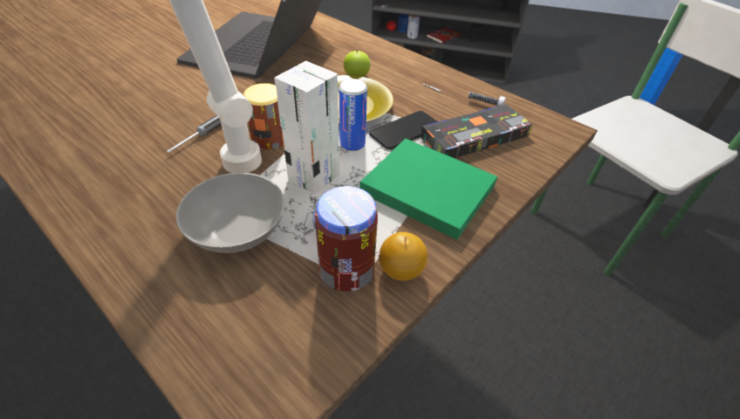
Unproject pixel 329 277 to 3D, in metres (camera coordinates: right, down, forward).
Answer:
(-0.058, 0.097, 0.618)

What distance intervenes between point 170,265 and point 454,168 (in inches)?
20.09

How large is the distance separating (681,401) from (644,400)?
0.382ft

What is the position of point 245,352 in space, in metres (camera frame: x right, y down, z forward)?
(-0.163, 0.187, 0.566)

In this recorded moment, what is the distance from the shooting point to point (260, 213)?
73.4cm

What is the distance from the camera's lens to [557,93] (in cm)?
263.5

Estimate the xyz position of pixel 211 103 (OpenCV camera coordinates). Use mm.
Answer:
(-269, -180, 734)

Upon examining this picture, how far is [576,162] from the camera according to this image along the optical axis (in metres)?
2.162

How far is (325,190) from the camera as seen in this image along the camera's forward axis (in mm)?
789

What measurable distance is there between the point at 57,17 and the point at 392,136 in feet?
3.693

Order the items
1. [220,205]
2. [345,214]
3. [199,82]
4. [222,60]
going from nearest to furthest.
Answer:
[345,214]
[222,60]
[220,205]
[199,82]

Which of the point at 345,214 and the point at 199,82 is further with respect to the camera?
the point at 199,82

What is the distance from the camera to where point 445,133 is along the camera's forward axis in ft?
2.884

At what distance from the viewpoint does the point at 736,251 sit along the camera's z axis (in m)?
1.781

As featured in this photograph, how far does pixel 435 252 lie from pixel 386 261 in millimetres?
111

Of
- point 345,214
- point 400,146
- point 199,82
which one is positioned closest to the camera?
point 345,214

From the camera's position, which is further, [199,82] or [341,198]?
[199,82]

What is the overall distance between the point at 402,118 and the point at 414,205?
293 mm

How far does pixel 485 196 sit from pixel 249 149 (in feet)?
1.452

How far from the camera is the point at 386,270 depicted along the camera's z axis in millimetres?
629

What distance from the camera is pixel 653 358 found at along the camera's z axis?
143.6 centimetres

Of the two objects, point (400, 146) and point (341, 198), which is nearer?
point (341, 198)

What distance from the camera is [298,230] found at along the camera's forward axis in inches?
28.34
